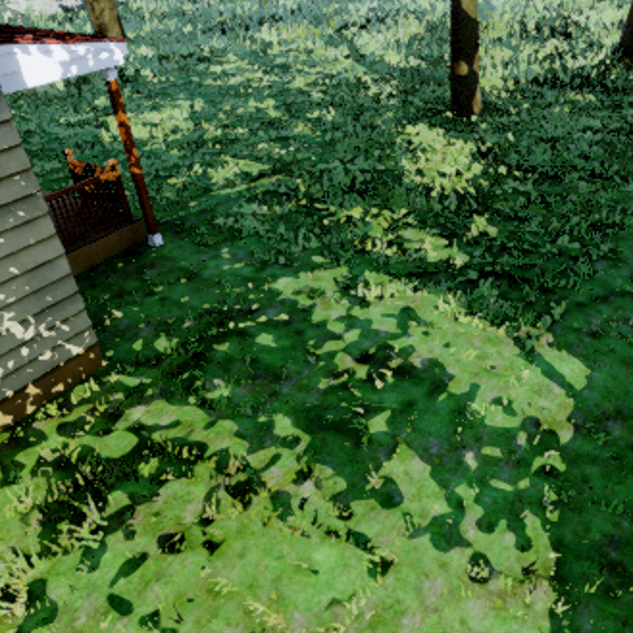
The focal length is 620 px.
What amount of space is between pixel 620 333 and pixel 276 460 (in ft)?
16.5

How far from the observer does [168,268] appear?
428 inches

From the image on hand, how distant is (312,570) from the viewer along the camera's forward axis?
553 cm

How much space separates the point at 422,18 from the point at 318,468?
88.3ft

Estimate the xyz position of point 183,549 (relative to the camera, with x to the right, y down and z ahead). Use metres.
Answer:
(-1.26, 2.26, 5.90)

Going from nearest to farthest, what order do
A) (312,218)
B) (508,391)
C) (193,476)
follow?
(193,476) < (508,391) < (312,218)

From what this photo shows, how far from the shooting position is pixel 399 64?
2255 cm

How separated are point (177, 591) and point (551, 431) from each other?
431 cm

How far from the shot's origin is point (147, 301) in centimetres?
1001

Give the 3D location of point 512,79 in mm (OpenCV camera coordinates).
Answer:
(6032, -7078, 19075)

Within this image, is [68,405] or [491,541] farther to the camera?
[68,405]

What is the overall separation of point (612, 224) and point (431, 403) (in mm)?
6216

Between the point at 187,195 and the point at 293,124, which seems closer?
the point at 187,195

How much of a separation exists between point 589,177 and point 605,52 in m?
10.4

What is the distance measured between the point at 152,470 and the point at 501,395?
4.16 metres

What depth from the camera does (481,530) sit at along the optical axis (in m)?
5.69

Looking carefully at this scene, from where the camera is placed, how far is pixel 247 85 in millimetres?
20956

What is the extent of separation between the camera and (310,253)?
11000 millimetres

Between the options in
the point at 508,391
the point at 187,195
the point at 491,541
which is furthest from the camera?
the point at 187,195

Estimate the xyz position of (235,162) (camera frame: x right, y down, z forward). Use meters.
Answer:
(-1.76, -3.45, 15.10)

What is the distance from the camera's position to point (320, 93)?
19988mm

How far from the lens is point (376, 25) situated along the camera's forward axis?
88.8 feet

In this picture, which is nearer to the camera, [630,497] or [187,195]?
[630,497]
